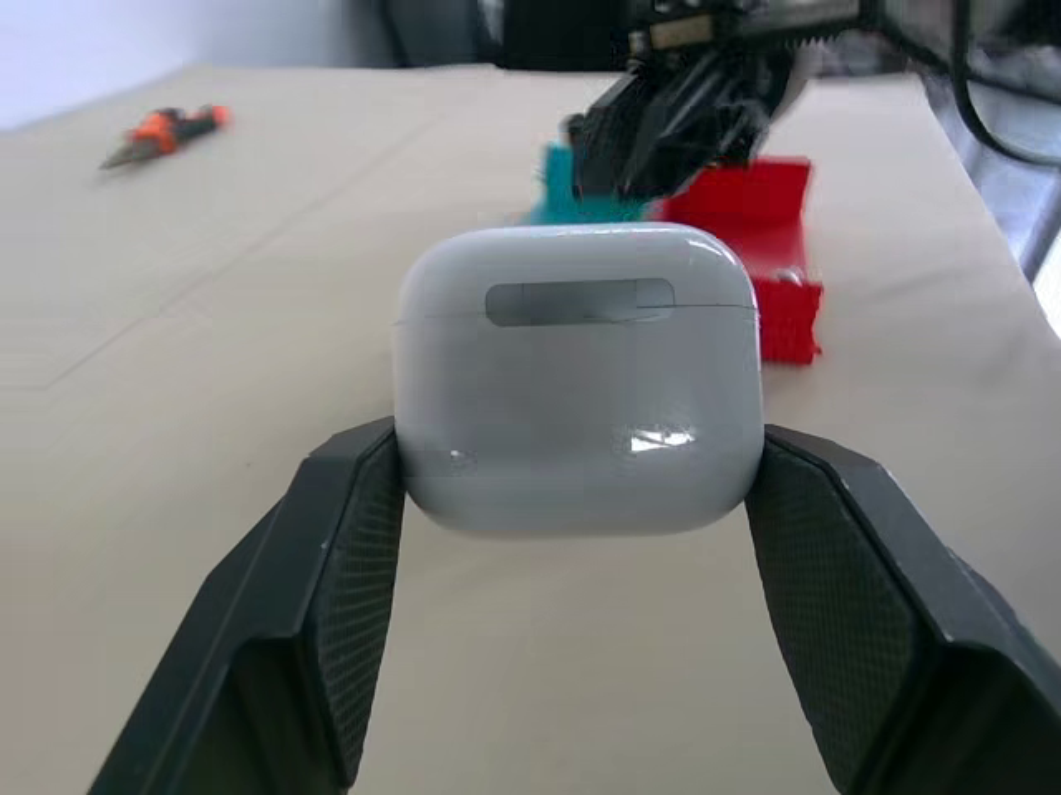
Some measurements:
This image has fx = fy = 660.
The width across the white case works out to 51 mm.
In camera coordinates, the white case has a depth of 90 mm.
